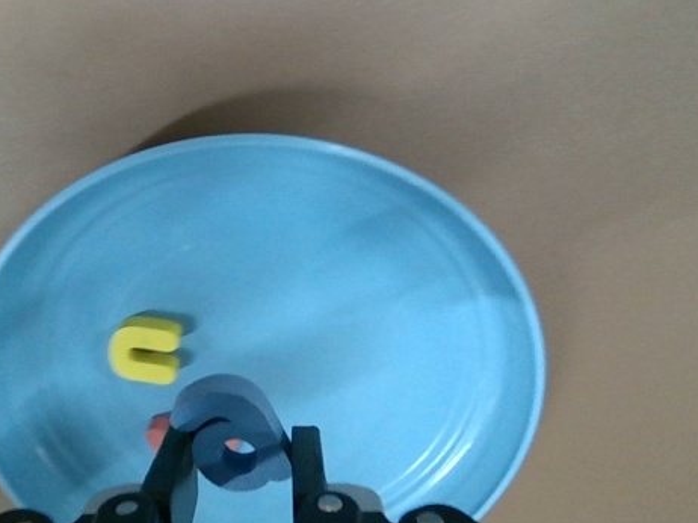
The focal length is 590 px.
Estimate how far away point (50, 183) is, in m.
0.193
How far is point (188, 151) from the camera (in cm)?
17.1
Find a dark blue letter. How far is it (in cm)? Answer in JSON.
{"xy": [225, 408], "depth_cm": 14.5}
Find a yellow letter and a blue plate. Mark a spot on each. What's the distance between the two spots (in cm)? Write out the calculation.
Yellow letter: at (145, 348), depth: about 21.4 cm
Blue plate: at (399, 283), depth: about 20.5 cm
Offset across the image: about 9.4 cm
Depth offset = 21.4 - 20.5 = 0.9 cm
Straight-line distance = sqrt(offset across the image^2 + depth offset^2) = sqrt(9.4^2 + 0.9^2) = 9.4 cm
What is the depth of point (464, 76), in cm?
18.0
